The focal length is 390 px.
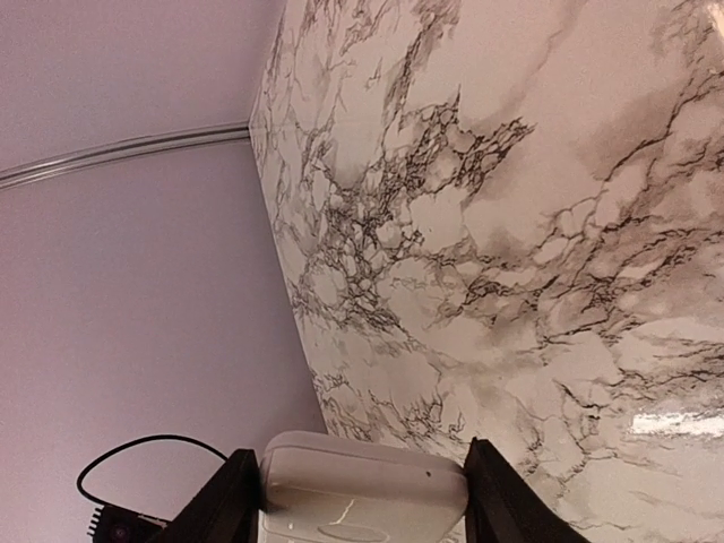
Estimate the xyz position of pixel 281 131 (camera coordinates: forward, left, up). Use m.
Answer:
(0.516, 0.101, 0.191)

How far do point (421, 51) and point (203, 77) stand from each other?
47.2 cm

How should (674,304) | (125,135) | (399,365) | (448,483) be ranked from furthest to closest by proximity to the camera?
(125,135) → (399,365) → (674,304) → (448,483)

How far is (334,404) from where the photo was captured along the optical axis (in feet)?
1.845

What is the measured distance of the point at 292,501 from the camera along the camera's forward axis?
0.266 ft

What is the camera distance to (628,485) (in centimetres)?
14.3

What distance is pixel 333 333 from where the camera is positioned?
497mm

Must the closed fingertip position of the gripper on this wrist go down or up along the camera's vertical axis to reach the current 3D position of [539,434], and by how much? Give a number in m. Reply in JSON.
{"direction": "down", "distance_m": 0.049}

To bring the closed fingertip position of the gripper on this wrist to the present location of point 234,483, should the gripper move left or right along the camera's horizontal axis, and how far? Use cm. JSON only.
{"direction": "left", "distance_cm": 2.8}

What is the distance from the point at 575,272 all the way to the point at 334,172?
0.272 metres

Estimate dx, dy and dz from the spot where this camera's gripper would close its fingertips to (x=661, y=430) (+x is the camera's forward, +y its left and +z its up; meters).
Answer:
(0.033, -0.137, -0.022)

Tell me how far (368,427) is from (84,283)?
560 millimetres

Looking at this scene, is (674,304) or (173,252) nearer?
(674,304)

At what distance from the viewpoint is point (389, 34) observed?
24.7 centimetres

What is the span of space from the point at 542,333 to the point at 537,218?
0.061m

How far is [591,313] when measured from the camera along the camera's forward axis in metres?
0.160

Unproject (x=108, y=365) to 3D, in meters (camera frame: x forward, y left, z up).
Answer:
(0.589, 0.439, -0.174)

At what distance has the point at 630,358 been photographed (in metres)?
0.142

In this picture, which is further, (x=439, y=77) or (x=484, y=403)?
(x=484, y=403)

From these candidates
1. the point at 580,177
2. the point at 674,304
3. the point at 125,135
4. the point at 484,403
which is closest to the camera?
the point at 674,304

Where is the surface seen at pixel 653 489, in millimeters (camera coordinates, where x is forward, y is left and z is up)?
(129, -146, -107)

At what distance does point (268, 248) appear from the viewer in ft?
2.432

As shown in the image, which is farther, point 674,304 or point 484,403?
point 484,403

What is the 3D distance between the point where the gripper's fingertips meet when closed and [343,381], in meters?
0.421

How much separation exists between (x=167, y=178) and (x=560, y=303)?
730 mm

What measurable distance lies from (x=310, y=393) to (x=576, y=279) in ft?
2.023

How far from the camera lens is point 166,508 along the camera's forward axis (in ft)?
1.861
